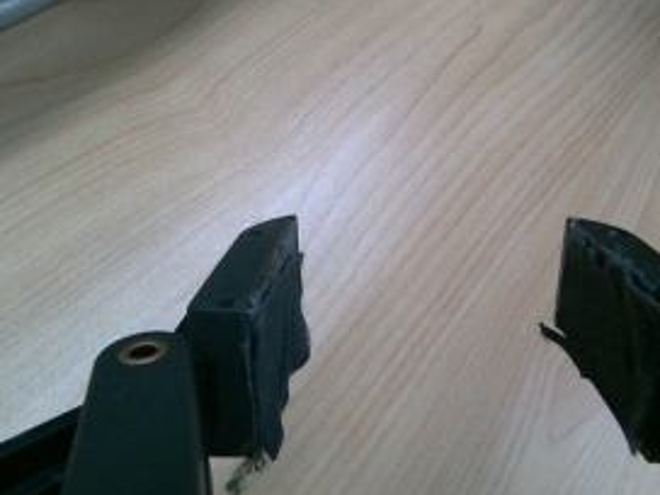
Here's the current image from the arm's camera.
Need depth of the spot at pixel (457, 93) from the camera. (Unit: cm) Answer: 23.5
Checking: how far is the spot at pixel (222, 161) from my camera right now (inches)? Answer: 7.7
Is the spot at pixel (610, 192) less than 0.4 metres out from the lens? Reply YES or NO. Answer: YES
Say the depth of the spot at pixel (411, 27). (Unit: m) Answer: 0.246
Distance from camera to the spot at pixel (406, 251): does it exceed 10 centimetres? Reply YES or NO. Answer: YES
